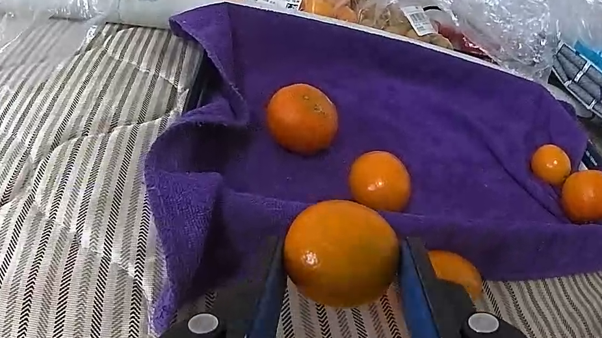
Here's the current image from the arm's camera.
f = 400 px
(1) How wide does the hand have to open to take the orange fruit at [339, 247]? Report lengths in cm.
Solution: It measures about 3.3 centimeters.
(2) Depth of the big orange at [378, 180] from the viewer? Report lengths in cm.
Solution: Around 19.8 centimeters.
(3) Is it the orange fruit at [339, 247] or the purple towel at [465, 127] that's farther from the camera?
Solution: The purple towel is farther.
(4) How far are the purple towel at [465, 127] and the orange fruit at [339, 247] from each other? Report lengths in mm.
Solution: approx 232 millimeters
